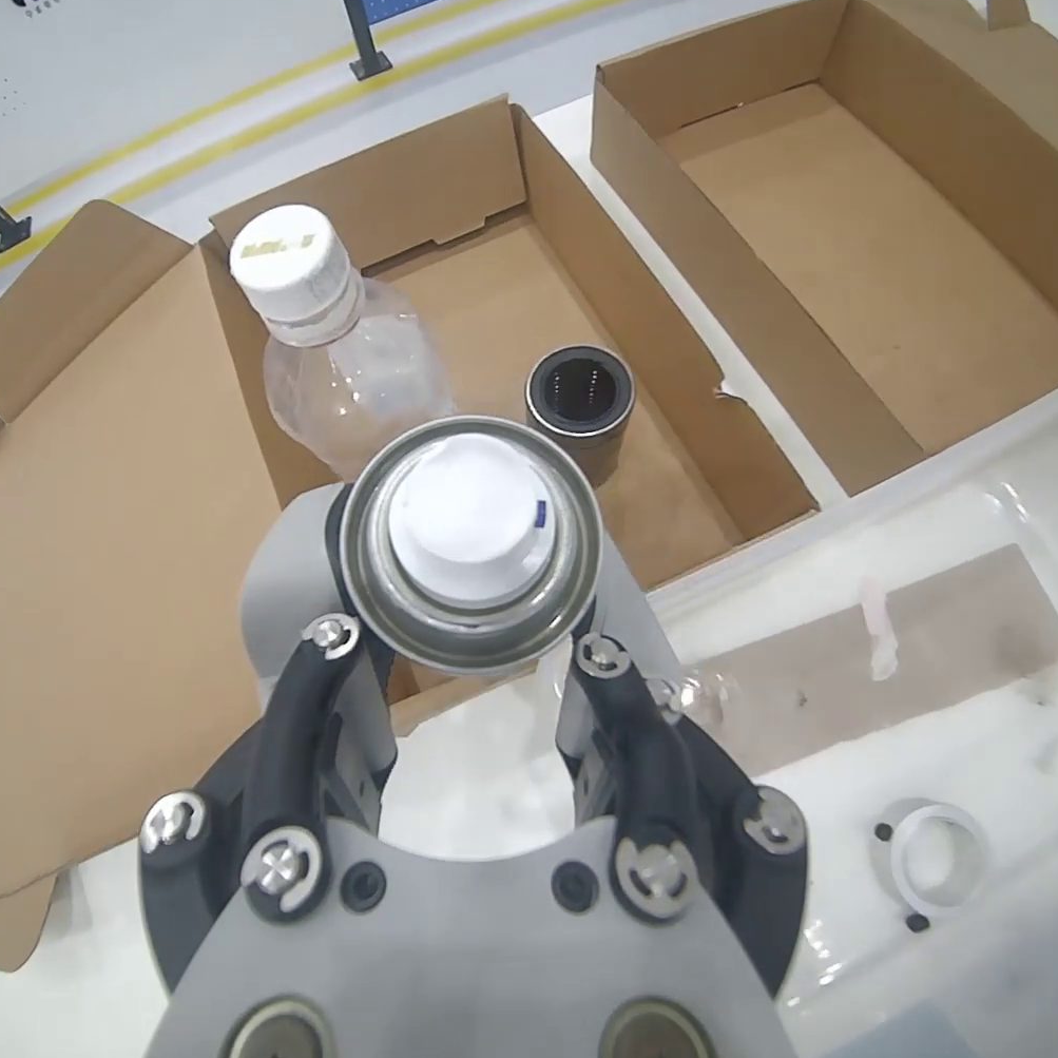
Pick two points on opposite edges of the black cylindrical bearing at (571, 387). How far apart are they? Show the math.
Actual size ≈ 5.5 cm
Endpoints: (542, 358), (622, 436)
Apparent size = √((622 - 542)² + (436 - 358)²) = 112 px
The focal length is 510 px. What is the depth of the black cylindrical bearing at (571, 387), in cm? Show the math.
Distance = focal length · actual size / apparent size = 510 · 5.5 / 112 = 25.0 cm
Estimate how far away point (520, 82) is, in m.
1.624
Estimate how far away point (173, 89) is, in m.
1.668
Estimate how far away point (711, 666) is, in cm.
25.5
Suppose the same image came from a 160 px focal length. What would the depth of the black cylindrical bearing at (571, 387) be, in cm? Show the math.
Distance = focal length · actual size / apparent size = 160 · 5.5 / 112 = 7.9 cm
